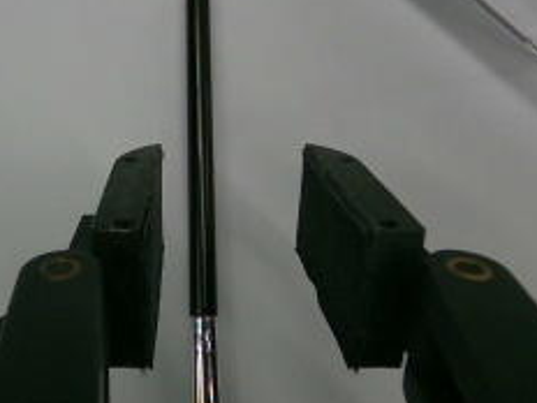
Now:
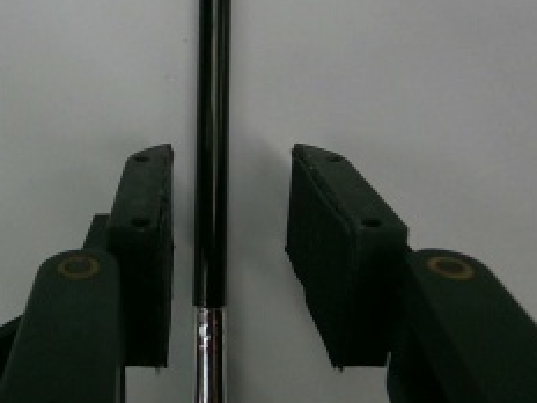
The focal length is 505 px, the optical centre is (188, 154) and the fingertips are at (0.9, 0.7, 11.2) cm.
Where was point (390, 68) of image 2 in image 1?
[346, 119]
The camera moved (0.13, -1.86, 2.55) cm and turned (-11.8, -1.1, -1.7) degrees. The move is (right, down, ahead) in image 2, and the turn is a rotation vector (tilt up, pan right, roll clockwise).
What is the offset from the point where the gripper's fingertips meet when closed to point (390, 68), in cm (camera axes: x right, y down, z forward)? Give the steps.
Match in image 1: (346, 119)
Lens distortion: small
Corrected for the turn = (346, 119) rotated by (11.8, 1.1, 1.7) degrees = (365, 16)
Parallax in y = 16 - 68 = -52 px
Pixels from centre = 16 - 154 = -138 px
Depth = (focal length * move down - pixels from centre * move ahead) / parallax = (505 * (-1.86) - (-138) * 2.55) / (-52) = (-939.3 - (-351.9)) / (-52) = -587.4 / (-52) = 11.3 cm
Right of the camera = (x - centre x) * depth / focal length = (390 - 188) * 11.3 / 505 = 4.5 cm
Down from the camera = (y - centre y) * depth / focal length = (68 - 154) * 11.3 / 505 = -1.9 cm
Offset = (right, down, depth) - fingertips = (4.5, -1.9, 11.3) - (0.9, 0.7, 11.2) = (3.6, -2.6, 0.1) cm
Would the fingertips close on that exact spot? no
